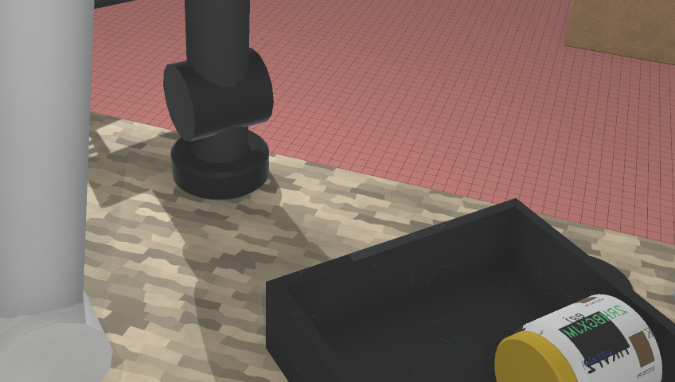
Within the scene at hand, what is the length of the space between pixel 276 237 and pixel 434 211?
17.4 centimetres

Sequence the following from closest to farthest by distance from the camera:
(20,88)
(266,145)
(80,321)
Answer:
(20,88) → (80,321) → (266,145)

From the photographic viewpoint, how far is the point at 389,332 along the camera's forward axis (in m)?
0.69

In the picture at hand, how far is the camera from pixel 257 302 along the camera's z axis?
0.72 meters

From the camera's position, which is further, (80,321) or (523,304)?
(523,304)

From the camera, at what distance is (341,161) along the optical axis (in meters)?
2.48

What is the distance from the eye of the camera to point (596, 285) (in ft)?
2.17

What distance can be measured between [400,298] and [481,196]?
1694 mm

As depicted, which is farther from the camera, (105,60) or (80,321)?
(105,60)

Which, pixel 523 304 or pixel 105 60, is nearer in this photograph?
pixel 523 304

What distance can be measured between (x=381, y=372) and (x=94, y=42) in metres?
2.74

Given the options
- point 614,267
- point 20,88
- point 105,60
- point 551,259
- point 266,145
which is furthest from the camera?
point 105,60

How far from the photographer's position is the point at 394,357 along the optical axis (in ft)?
2.18

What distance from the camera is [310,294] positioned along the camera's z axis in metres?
0.65

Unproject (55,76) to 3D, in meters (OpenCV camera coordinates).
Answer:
(-0.136, -0.056, 0.381)

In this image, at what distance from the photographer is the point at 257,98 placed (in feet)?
2.64

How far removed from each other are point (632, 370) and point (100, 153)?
0.61 meters

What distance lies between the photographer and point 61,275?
44.6cm

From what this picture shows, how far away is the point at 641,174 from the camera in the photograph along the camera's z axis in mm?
2511

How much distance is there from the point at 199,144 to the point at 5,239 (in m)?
0.41

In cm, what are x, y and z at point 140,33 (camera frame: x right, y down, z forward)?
(-79.6, -63.6, 318.8)

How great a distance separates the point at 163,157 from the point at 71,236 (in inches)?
18.63

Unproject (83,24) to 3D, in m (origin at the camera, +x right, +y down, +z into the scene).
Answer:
(-0.123, -0.081, 0.381)
